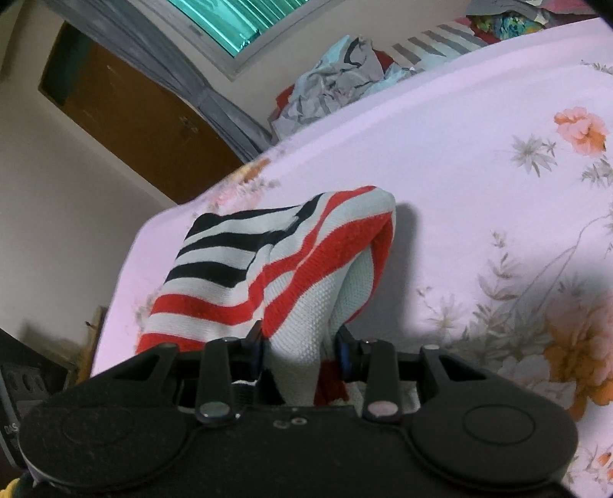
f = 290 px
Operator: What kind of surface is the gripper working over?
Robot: A bed with a pale floral sheet
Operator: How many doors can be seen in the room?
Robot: There is one door.
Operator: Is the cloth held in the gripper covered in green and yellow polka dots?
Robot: No, it has red, black and white stripes.
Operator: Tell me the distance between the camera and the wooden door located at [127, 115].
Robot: ~163.4 centimetres
